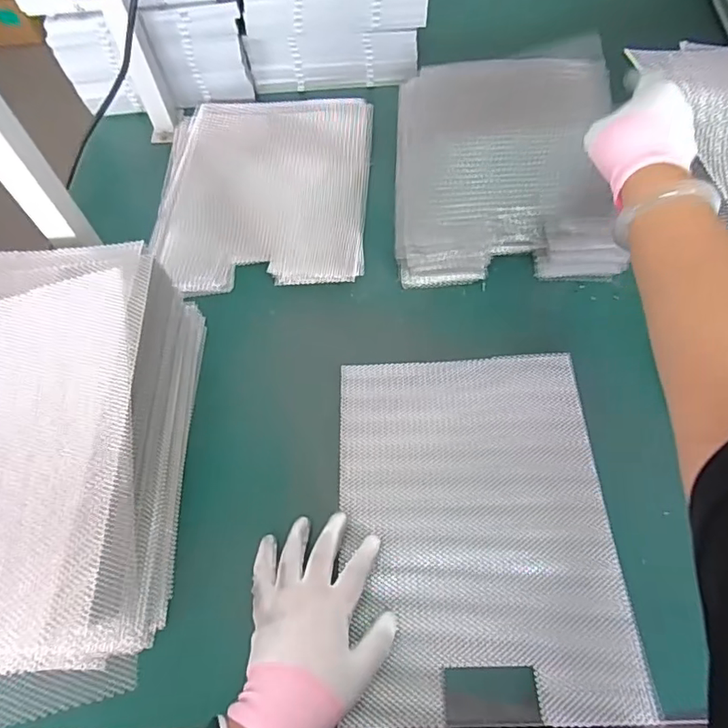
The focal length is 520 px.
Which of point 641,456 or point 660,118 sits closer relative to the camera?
point 660,118

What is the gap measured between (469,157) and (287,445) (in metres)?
0.41

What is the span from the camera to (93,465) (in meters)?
0.38

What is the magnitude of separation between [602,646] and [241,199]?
2.032ft

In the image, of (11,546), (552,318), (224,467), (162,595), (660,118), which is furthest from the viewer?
(552,318)

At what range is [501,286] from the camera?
0.62 meters

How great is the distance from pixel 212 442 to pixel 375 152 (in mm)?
458

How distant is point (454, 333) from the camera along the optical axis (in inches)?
23.08

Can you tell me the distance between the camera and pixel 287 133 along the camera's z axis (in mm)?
715

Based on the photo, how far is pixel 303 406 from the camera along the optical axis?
552mm

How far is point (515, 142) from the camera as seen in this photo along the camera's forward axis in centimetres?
63.9

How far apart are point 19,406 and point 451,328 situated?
416 mm

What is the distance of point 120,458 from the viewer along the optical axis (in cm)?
38.2

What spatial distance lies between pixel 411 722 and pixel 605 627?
18.0cm

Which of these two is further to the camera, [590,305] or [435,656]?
[590,305]

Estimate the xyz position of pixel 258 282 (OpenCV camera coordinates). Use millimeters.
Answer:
(-127, -99, 630)

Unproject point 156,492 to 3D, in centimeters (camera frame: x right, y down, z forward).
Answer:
(-19.0, 11.7, 47.7)

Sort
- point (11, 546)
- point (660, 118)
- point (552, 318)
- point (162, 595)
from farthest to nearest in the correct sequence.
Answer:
point (552, 318) → point (162, 595) → point (660, 118) → point (11, 546)

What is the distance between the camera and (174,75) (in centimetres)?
76.0

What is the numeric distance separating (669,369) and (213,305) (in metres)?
0.48

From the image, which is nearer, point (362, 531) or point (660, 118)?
point (660, 118)

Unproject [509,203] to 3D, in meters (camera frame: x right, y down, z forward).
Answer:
(0.167, -0.185, 0.593)

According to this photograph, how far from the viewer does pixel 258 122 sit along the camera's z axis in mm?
739
